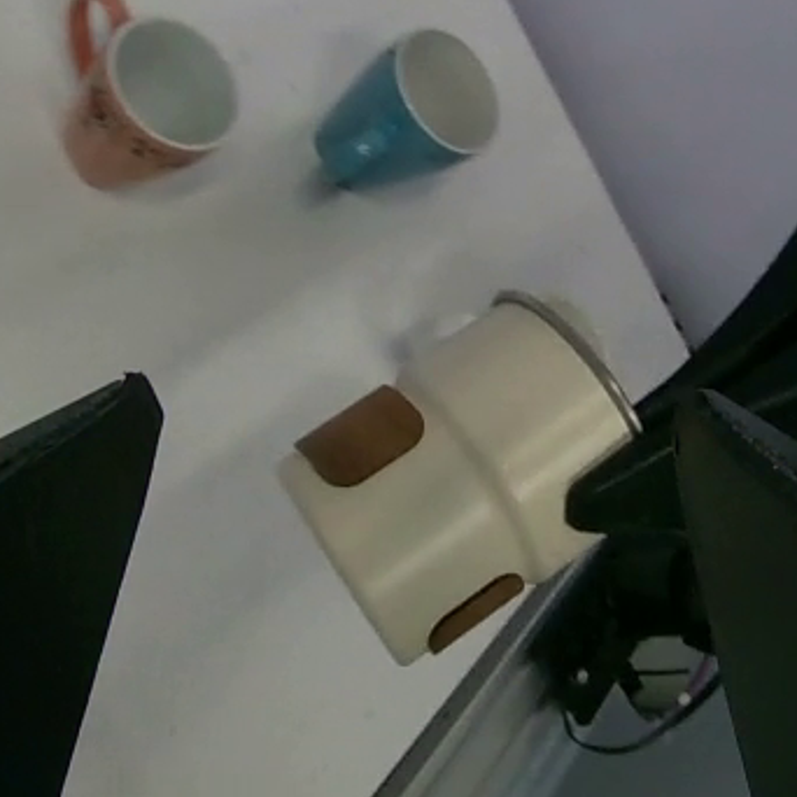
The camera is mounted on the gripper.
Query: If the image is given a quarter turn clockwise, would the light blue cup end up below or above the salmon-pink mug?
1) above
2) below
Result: 2)
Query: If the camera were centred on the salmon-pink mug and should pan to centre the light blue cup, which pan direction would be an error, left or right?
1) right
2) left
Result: 2)
